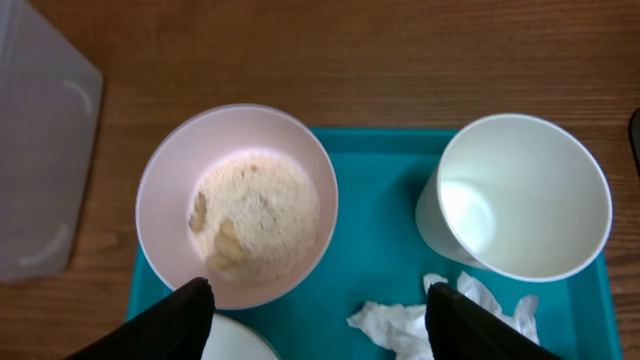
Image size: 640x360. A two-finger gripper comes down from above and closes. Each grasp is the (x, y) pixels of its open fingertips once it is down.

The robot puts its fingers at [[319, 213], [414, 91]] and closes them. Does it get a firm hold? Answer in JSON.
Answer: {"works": false, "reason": "misses"}

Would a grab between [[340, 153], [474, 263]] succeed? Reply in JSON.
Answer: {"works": false, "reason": "finger_hits_object"}

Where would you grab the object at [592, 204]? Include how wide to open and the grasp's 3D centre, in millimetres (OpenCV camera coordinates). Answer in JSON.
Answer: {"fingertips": [[423, 164], [491, 281]], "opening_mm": 90, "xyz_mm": [92, 27, 223]}

